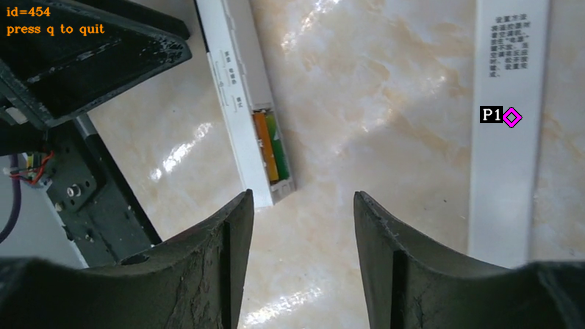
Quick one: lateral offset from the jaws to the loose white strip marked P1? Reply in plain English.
For the loose white strip marked P1: 10.2 cm to the right.
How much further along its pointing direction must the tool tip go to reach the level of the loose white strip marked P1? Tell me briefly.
Looks like 3.3 cm.
